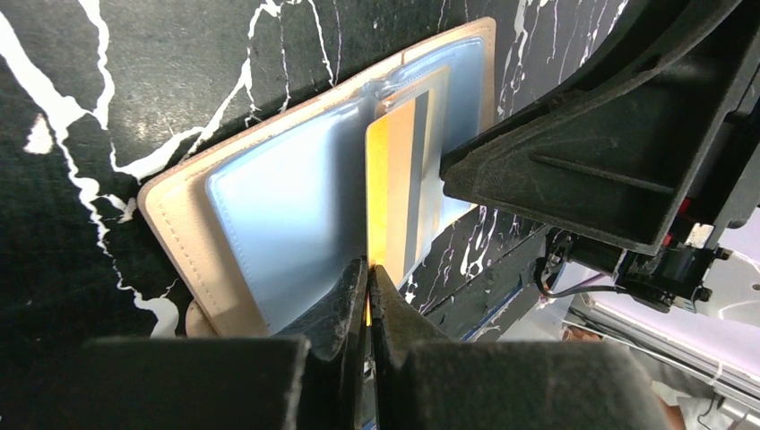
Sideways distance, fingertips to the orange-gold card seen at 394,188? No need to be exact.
1 cm to the right.
